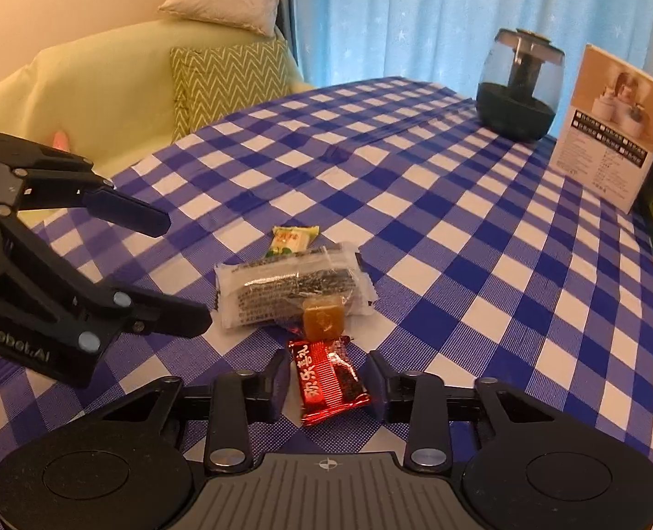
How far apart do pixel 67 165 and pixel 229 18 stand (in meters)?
1.18

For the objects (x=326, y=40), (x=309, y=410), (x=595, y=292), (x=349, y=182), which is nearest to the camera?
(x=309, y=410)

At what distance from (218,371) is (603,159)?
1.553 ft

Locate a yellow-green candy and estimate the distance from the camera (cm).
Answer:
(291, 238), 22.2 cm

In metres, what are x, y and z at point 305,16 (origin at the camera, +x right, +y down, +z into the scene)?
(-0.082, -0.967, 1.080)

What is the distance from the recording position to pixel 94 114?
890mm

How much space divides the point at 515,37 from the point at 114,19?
1.30 meters

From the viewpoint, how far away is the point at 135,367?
16.0 centimetres

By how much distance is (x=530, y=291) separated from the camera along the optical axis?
0.21 metres

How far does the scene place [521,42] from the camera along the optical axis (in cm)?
34.9

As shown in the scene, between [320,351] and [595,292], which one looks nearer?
[320,351]

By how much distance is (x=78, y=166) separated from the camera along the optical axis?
15.0 cm

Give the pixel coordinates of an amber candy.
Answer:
[323, 319]

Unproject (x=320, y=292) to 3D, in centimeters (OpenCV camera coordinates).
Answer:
(-0.3, 1.4, 17.8)

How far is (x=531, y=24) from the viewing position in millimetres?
504

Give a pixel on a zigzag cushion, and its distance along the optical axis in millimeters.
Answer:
[232,82], 984 millimeters

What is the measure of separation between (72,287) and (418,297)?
18.2 cm

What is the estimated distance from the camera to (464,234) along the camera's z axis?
0.25 metres

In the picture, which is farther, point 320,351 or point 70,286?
point 320,351

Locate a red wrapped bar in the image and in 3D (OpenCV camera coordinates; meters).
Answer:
(330, 381), at (0.002, 0.053, 0.151)

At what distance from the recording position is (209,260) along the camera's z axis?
0.723 ft
